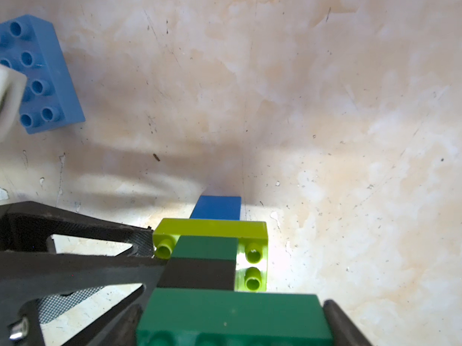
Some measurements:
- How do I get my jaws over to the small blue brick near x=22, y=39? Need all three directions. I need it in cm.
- Left: 13.1 cm, up: 8.8 cm, forward: 11.1 cm.
